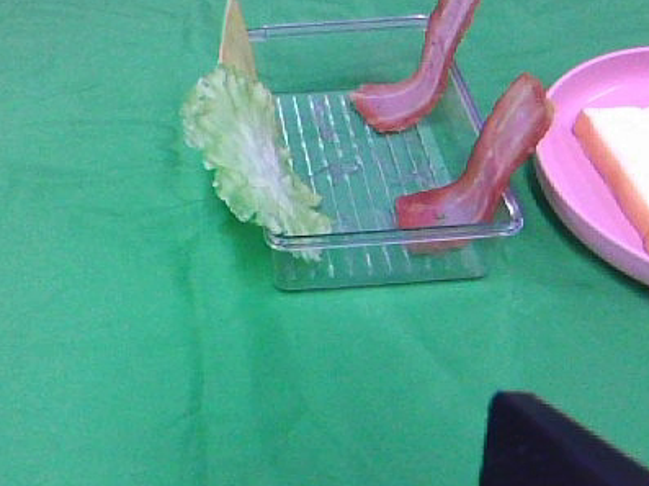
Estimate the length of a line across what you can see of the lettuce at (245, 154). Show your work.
Actual size ≈ 9.8 cm
Endpoints: (208, 74), (282, 232)
Apparent size = sqrt((282 - 208)^2 + (232 - 74)^2) = 174 px
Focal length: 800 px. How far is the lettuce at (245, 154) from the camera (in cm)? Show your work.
Depth = focal length * actual size / apparent size = 800 * 9.8 / 174 = 45.1 cm
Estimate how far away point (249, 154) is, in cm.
43.5
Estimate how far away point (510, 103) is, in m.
0.43
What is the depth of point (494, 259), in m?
0.46
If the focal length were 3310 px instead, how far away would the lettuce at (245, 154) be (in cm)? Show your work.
Depth = focal length * actual size / apparent size = 3310 * 9.8 / 174 = 186.4 cm
